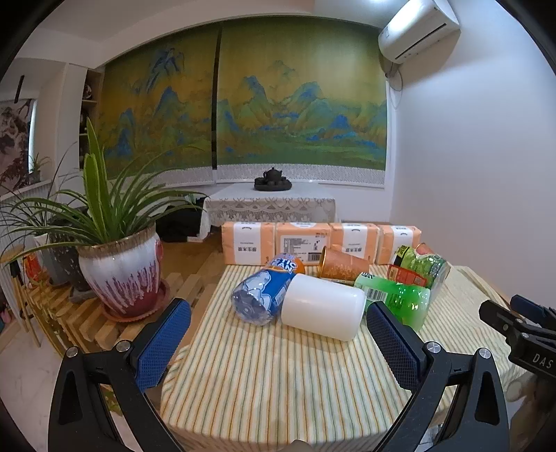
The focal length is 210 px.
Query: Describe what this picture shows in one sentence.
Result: A room with a striped table holding several containers lying on their sides and a row of orange and cream packets, with a large potted plant on the left and windows covered by painted blinds behind.
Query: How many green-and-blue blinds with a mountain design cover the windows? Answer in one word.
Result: Two
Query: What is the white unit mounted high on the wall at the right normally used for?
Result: Cooling or heating a room
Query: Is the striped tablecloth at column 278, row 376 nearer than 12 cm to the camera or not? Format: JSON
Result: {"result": false}
